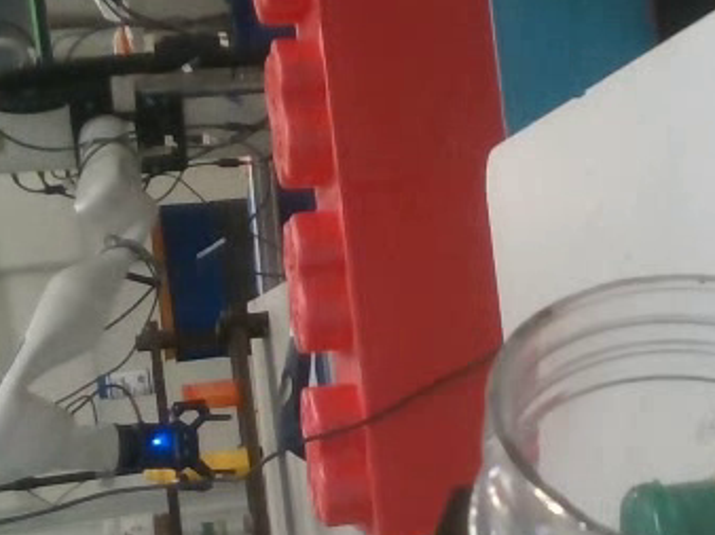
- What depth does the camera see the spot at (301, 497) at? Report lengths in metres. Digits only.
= 1.93
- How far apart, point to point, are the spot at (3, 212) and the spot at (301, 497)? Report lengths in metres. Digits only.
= 2.57
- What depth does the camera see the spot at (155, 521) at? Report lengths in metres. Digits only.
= 2.12
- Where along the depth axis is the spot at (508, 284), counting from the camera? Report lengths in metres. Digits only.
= 0.76
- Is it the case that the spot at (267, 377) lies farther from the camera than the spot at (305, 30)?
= Yes.
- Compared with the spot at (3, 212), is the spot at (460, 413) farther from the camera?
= No.
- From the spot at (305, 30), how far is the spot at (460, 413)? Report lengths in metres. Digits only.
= 0.33
